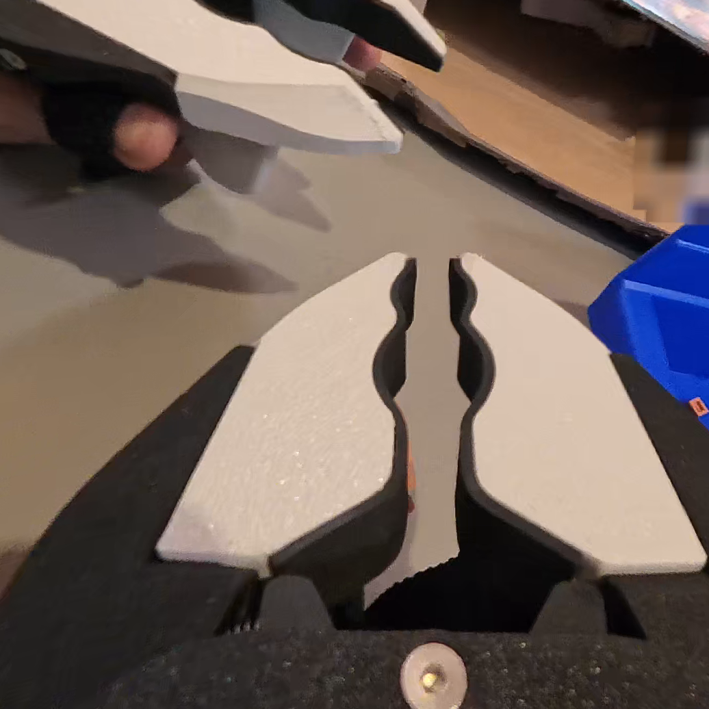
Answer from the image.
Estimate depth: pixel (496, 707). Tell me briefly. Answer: Measured from the camera, pixel (496, 707) is 5.0 cm away.
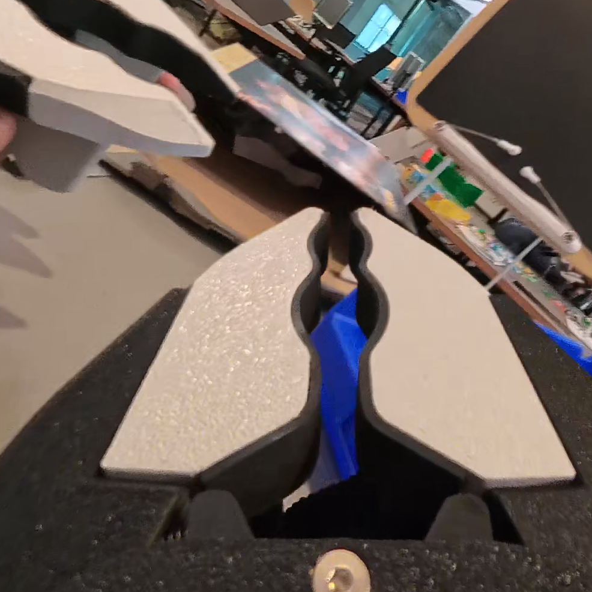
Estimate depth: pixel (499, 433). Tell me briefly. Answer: Measured from the camera, pixel (499, 433) is 6.9 cm away.
